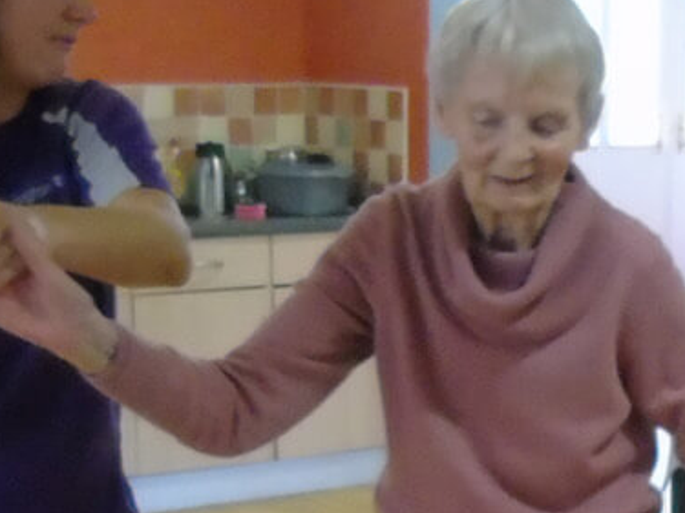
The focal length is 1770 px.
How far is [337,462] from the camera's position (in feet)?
17.1

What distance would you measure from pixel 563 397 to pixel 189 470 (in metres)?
3.66

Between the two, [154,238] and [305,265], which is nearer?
[154,238]

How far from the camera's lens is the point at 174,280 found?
64.9 inches

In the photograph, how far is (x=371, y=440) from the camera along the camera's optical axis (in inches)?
202

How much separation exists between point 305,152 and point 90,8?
142 inches

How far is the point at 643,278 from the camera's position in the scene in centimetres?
140

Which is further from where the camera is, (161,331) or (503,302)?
(161,331)

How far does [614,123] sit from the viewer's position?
8.23m

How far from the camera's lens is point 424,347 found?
1444 mm

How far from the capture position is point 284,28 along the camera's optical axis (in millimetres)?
5591

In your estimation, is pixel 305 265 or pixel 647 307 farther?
pixel 305 265

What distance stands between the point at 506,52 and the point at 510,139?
0.22ft

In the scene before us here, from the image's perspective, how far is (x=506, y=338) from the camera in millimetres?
1406

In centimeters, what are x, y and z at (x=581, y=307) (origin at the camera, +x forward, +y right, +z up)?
(139, 19, -4)

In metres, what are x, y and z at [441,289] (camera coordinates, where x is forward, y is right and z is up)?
(1.43, 0.08, -0.03)

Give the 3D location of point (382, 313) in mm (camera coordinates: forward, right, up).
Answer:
(1447, 34, -46)

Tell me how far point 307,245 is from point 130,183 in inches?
130

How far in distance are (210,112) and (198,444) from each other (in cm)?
407

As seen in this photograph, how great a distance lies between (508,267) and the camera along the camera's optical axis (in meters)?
1.42

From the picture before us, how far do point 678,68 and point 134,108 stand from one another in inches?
269
